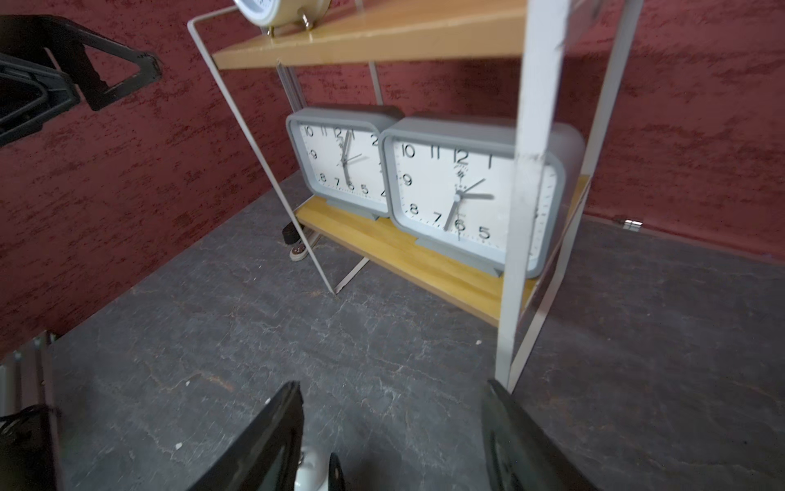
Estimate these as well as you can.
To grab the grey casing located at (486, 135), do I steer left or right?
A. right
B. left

A.

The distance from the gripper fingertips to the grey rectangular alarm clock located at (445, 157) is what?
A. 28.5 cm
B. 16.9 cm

B.

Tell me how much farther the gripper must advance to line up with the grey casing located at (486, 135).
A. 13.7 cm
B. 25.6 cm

A.

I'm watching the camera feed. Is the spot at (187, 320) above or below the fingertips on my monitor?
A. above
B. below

A.

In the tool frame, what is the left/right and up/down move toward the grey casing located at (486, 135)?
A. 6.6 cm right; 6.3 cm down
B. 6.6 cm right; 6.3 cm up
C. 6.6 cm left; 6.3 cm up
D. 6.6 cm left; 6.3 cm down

B.

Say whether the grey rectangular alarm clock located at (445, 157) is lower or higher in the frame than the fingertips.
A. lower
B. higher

B.

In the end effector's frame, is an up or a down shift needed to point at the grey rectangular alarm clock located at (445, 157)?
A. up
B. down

A.

